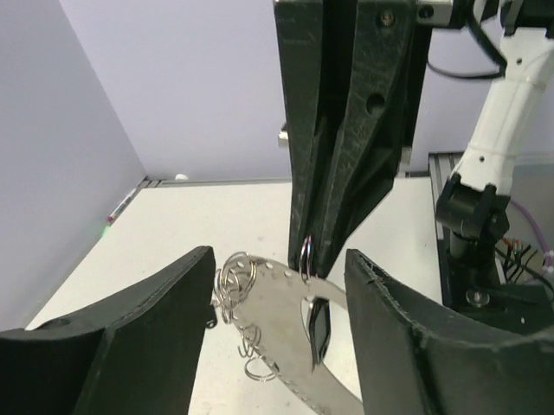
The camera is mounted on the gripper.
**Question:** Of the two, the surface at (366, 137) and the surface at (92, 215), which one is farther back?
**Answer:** the surface at (92, 215)

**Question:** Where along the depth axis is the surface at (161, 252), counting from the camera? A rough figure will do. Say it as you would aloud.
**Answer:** seventy-seven centimetres

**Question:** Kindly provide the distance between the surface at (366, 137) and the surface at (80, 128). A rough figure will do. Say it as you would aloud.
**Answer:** eighty-four centimetres

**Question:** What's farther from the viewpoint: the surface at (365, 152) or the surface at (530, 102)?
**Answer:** the surface at (530, 102)

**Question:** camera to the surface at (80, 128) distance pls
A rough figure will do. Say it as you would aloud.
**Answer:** eighty-five centimetres

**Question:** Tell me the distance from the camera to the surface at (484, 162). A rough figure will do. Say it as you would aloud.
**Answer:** forty-six centimetres

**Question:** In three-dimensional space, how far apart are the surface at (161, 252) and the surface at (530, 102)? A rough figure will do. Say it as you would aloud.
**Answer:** sixty-seven centimetres

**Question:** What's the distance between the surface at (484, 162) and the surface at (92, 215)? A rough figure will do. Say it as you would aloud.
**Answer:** eighty-one centimetres

